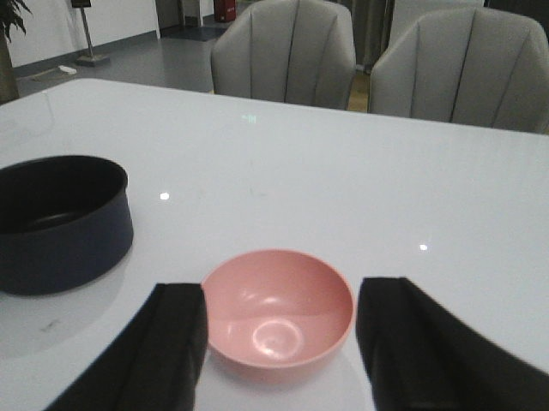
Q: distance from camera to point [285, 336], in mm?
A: Its depth is about 378 millimetres.
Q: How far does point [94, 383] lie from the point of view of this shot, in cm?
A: Roughly 6.8 centimetres from the viewpoint.
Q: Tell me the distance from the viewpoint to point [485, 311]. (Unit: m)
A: It's 0.422 metres away.
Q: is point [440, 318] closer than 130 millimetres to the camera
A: yes
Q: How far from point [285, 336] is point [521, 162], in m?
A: They're about 0.544 metres apart.
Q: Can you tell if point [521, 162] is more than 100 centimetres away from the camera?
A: no
